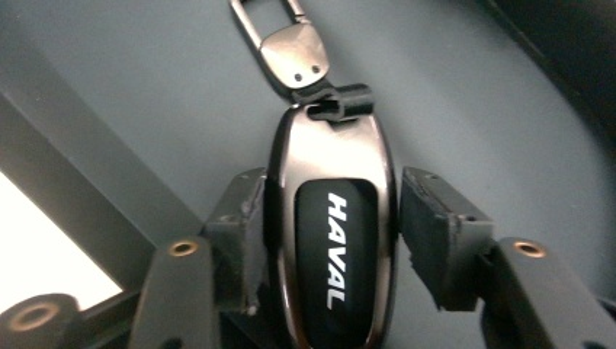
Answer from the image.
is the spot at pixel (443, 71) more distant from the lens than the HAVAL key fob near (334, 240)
Yes.
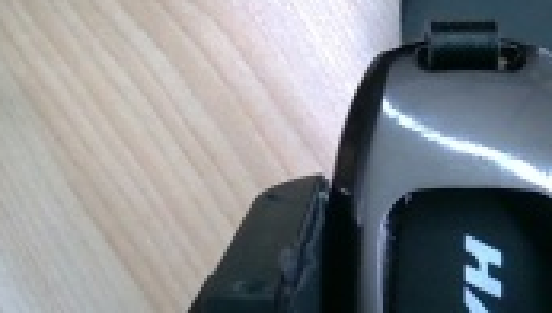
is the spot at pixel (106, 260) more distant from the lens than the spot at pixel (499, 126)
Yes.
